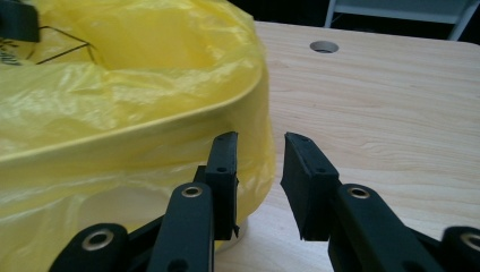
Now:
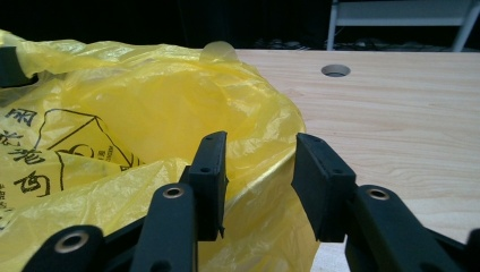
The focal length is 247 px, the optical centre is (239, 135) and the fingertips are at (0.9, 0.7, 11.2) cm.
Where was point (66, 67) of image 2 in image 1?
out of view
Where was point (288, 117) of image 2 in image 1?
[250, 67]
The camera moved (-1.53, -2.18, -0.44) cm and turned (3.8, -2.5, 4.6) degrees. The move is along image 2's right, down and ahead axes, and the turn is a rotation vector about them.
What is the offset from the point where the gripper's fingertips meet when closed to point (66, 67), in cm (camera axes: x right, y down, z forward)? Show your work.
In image 1: out of view, so can't triangulate
Depth by eye: about 17.3 cm
Right of the camera: about -12.3 cm
Down from the camera: about -4.8 cm
Offset = (right, down, depth) - fingertips = (-12.3, -4.8, 17.3) - (0.9, 0.7, 11.2) = (-13.2, -5.5, 6.1) cm
Between the fingers? no
